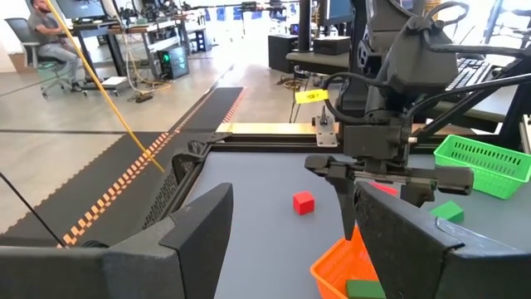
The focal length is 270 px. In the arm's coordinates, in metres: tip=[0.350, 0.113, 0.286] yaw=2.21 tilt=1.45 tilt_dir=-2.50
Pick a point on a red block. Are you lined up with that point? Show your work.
Red block: pixel (303, 198)
Spot straight below the gripper: below the picture
Offset right in the picture ≈ 0.036 m
Offset up in the picture ≈ 0.321 m
Picture right, in the arm's axes = (cos(yaw), sin(yaw)) = (cos(2.21), sin(2.21)) = (-0.597, 0.803)
Picture up, in the arm's axes = (-sin(yaw), cos(yaw)) = (-0.803, -0.597)
Move = offset right × picture right + offset up × picture up = 0.036 × (-0.597, 0.803) + 0.321 × (-0.803, -0.597) = (-0.279, -0.163) m
New position = tip + move = (0.350, 0.113) + (-0.279, -0.163) = (0.071, -0.050) m
Length of the move = √((-0.279)² + (-0.163)²) = 0.323 m
Lined up (within 0.02 m)? 0.323 ≥ 0.02, so no
